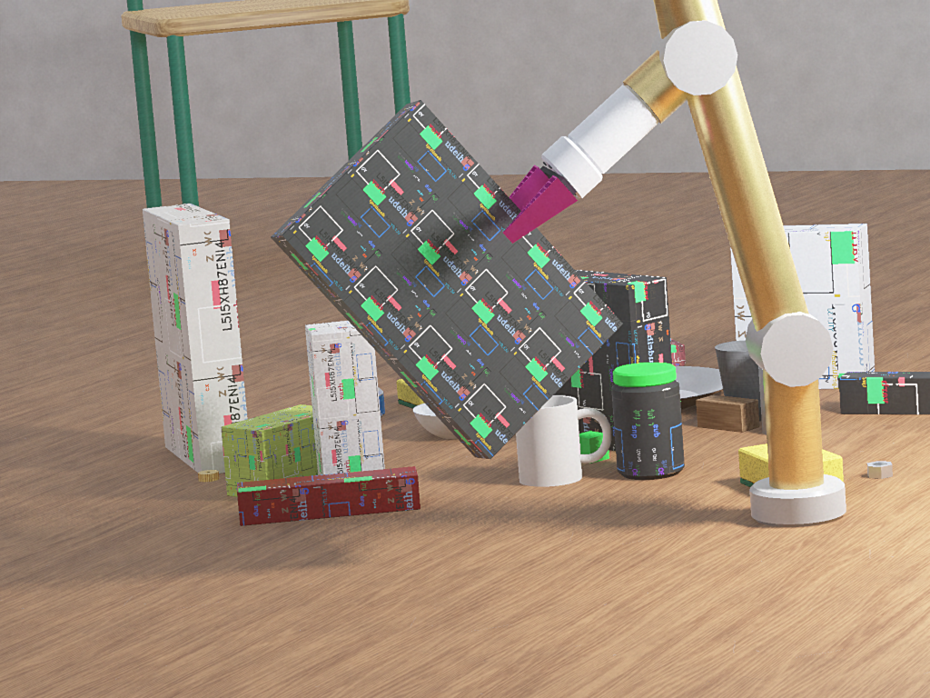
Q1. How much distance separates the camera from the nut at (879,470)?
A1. Estimated at 3.09 metres.

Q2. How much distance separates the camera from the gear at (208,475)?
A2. Estimated at 3.34 metres.

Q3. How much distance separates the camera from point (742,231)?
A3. Estimated at 2.88 metres.

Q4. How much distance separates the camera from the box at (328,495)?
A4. Estimated at 3.11 metres.

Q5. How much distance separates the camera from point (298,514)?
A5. Estimated at 3.11 metres.

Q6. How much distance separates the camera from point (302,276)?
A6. Estimated at 4.91 metres.

